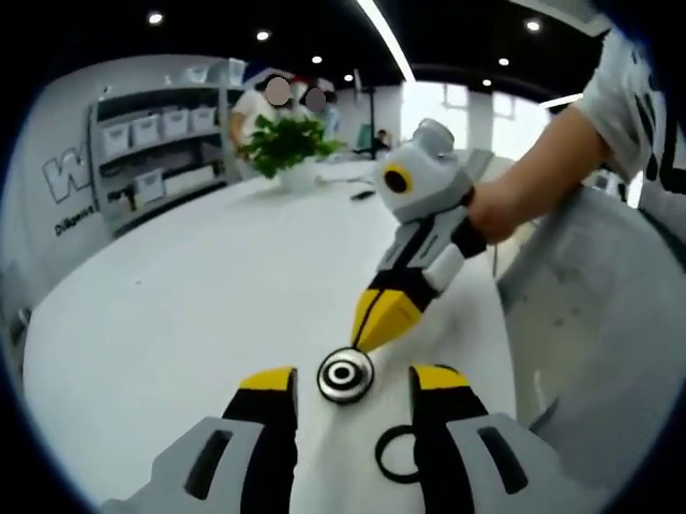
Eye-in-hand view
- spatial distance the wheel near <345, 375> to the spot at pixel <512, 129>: 5580 mm
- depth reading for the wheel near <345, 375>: 163 mm
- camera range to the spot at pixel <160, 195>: 1607 mm
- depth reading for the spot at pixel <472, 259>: 344 mm
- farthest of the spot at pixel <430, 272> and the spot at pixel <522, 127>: the spot at pixel <522, 127>
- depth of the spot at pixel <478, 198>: 181 mm
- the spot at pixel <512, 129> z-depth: 3334 mm
